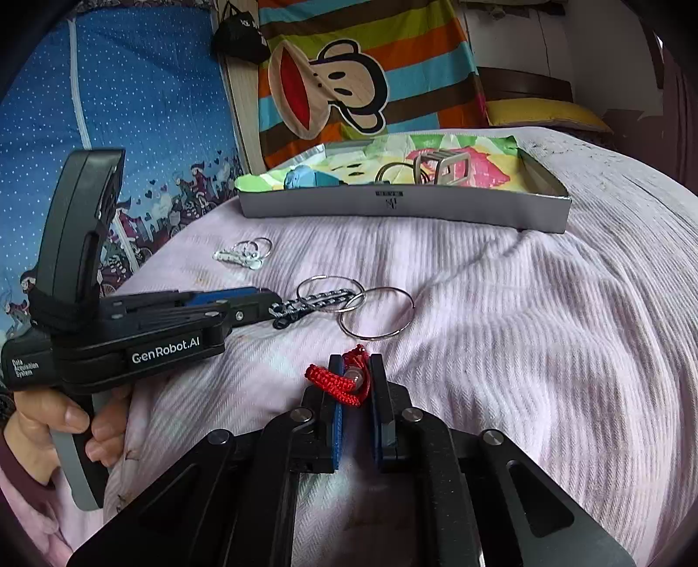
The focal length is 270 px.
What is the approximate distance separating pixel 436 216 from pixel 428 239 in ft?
0.108

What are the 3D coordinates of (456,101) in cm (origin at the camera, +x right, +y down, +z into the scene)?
(56.1, -102.1, 106.6)

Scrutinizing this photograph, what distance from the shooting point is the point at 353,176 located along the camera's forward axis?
13.48 inches

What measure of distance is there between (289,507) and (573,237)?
9.81 inches

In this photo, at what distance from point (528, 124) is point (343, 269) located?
1.212 meters

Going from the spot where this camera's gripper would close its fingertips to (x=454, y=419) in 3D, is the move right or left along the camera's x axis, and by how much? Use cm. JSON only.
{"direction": "right", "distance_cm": 3.9}

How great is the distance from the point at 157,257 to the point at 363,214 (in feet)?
0.759

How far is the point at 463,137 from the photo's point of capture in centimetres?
35.1

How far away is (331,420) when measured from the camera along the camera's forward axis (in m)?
0.078

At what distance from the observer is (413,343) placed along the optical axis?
126mm

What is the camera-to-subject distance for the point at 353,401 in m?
0.092

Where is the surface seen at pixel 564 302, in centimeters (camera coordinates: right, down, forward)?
(12.8, 0.5, 12.3)

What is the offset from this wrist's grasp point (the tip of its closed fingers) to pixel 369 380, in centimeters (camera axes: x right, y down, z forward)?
(0.6, -0.3, -2.9)

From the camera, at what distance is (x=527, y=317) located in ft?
0.397

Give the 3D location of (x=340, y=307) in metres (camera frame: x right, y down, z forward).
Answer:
(-0.006, 0.008, 0.161)

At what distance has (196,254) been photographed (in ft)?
0.759

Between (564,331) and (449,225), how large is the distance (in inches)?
5.04

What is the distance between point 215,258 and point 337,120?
127.8 centimetres

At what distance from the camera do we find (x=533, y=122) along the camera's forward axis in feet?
2.549

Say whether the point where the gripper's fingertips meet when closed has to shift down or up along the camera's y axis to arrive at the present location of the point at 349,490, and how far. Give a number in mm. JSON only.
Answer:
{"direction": "down", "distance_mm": 25}

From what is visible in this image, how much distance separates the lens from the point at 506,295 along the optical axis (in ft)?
0.457

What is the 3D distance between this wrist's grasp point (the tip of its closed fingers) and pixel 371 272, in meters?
0.076

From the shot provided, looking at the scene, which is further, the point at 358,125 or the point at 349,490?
the point at 358,125

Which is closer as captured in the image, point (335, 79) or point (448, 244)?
point (448, 244)

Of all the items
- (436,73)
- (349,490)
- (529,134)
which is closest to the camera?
(349,490)

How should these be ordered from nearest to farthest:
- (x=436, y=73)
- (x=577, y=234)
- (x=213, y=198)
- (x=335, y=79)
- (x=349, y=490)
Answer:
(x=349, y=490)
(x=577, y=234)
(x=213, y=198)
(x=436, y=73)
(x=335, y=79)
